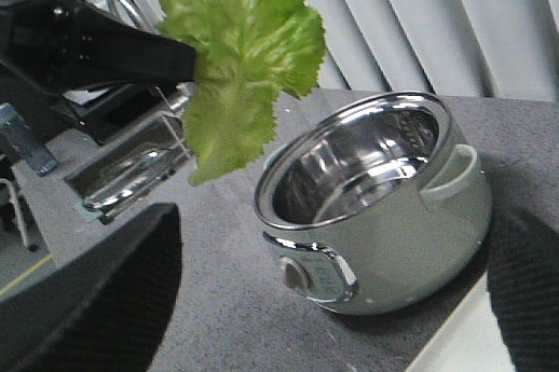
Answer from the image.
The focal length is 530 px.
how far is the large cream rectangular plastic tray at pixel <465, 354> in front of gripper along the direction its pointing Around 10.0 in forward.
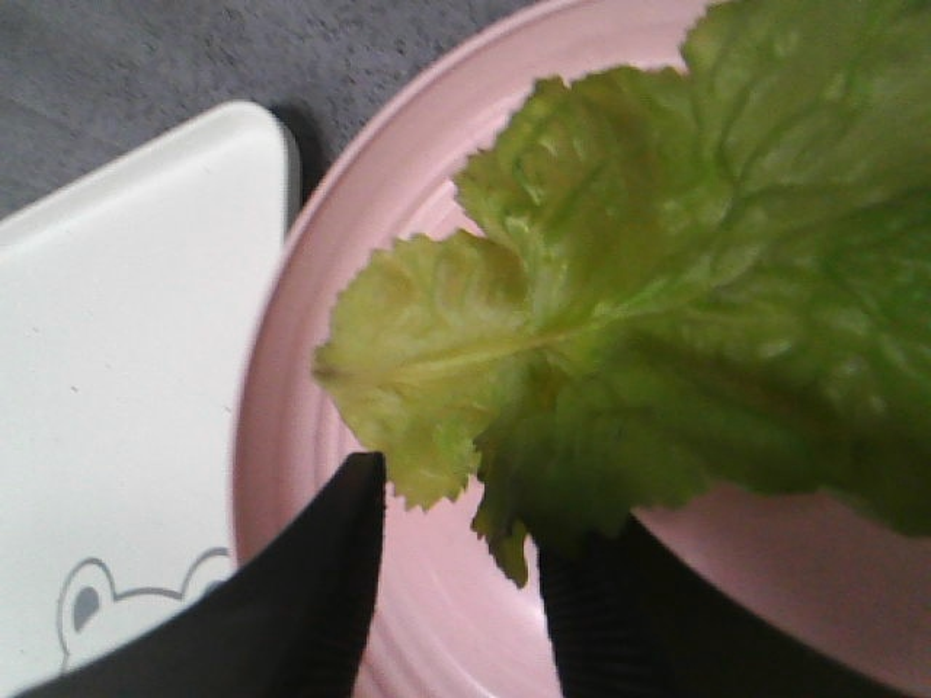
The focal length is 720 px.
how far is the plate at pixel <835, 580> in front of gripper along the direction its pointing Around 0.2 in forward.
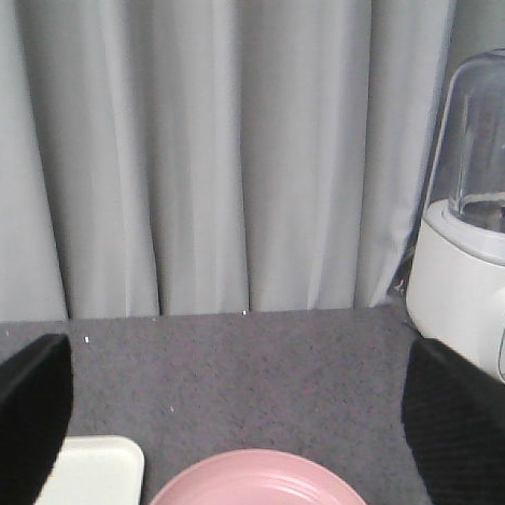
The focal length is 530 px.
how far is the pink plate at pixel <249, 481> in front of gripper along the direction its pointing Around 10.8 in forward.
